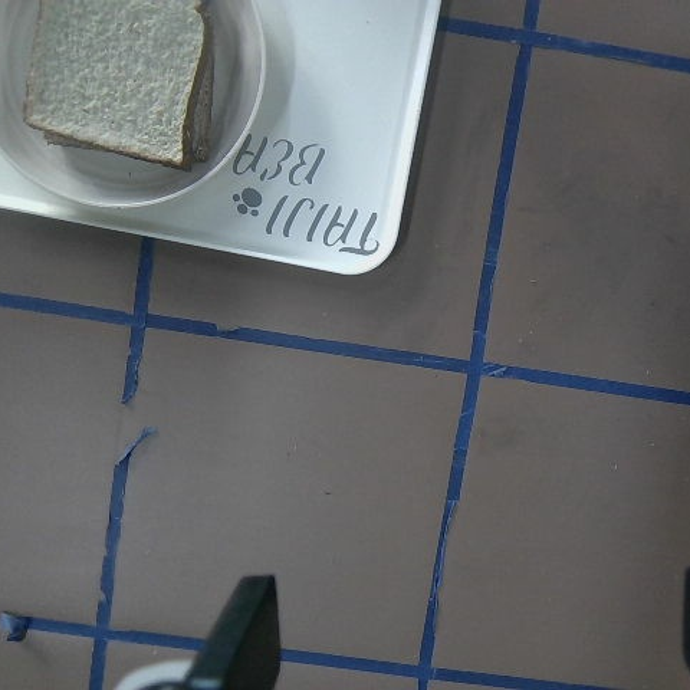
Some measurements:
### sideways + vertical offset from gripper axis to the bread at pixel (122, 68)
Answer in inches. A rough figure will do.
Left by 8 in, then up by 8 in

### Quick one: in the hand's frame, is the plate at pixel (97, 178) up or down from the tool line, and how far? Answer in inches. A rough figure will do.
Up by 5 in

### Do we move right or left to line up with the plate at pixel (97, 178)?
Left

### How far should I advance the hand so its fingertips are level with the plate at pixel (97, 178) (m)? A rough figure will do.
0.33 m

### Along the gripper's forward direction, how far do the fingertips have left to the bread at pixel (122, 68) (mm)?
289 mm

